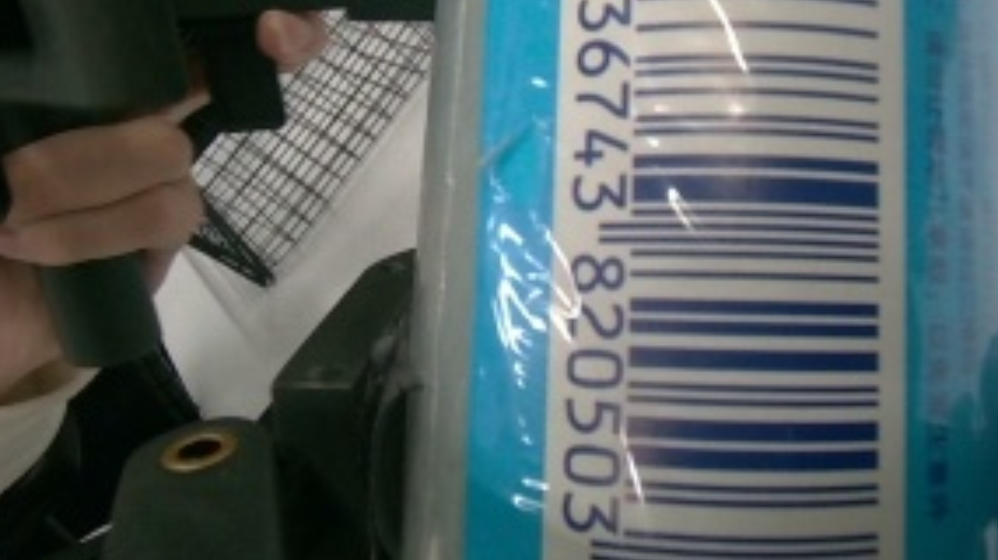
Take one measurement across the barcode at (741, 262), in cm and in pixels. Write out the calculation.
True size ≈ 2.4 cm
Endpoints: (562, 262), (898, 262)
Apparent size = 898 − 562 = 336 px
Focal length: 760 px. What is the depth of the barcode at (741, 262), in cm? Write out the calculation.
Depth = focal length × true size / apparent size = 760 × 2.4 / 336 = 5.4 cm
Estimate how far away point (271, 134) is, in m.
0.43
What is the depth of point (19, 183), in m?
0.17
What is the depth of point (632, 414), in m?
0.05
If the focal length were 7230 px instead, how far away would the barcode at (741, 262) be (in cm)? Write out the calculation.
Depth = focal length × true size / apparent size = 7230 × 2.4 / 336 = 51.6 cm
